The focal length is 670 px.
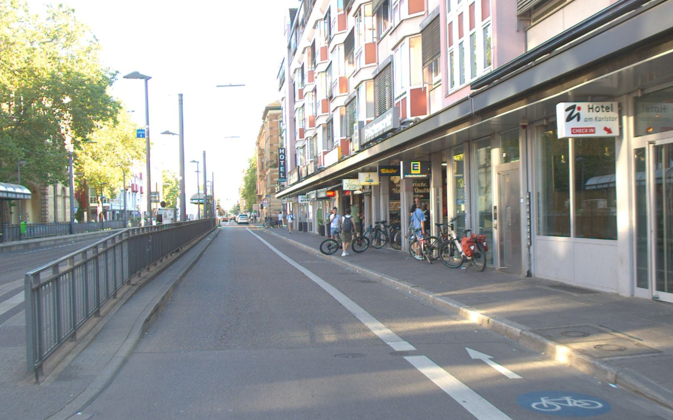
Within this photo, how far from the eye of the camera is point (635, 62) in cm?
829

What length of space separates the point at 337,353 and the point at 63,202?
7474 centimetres

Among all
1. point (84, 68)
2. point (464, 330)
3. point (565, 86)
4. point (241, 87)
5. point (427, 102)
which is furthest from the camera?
point (84, 68)

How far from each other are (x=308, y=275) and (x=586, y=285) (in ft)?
25.4

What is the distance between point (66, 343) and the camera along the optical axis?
730 centimetres

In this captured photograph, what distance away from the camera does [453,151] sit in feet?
59.7

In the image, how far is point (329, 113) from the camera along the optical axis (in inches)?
1584

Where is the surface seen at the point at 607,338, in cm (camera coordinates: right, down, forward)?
(304, 137, 743)

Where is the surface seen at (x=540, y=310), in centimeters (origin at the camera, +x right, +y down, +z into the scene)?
(290, 137, 948)

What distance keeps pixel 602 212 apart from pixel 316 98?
3030 cm

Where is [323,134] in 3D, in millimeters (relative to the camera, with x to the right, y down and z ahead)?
(-787, -4417, 41130)

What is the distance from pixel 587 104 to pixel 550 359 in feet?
17.9

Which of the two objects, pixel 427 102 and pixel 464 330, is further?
pixel 427 102

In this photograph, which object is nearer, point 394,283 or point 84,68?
point 394,283

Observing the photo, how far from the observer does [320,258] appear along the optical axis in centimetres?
2561

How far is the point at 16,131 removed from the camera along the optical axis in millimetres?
58226

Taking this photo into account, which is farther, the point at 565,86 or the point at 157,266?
the point at 157,266

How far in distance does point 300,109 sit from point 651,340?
48.2 m

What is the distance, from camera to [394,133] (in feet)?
68.3

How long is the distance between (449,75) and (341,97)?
17978mm

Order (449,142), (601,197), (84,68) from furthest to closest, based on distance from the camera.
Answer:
(84,68)
(449,142)
(601,197)

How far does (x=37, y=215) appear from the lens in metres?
77.1

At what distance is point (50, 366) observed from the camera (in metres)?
6.81
